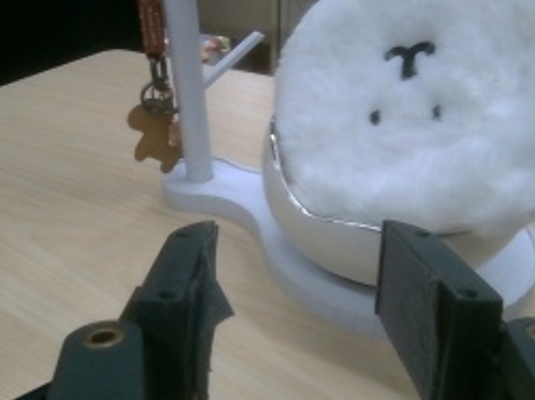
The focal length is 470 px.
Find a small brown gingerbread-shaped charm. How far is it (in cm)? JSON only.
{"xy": [157, 125], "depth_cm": 31.6}
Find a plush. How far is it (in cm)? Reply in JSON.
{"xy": [454, 71], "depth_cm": 19.1}
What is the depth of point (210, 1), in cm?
176.7
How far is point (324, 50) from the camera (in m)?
0.223
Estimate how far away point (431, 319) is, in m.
0.077
